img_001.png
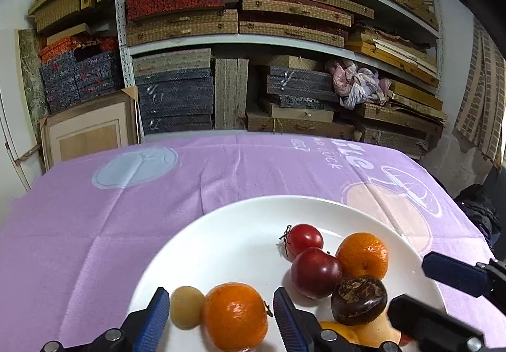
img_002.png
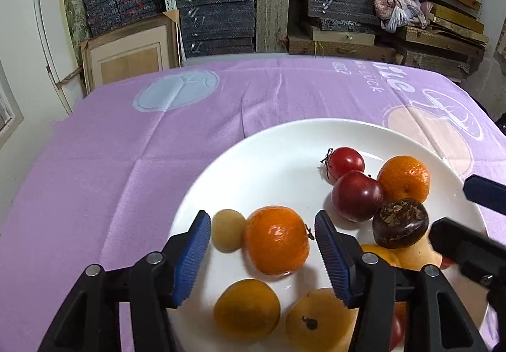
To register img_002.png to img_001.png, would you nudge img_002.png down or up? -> Down
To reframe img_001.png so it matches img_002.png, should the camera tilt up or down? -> Down
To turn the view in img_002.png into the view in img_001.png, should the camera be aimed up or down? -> Up
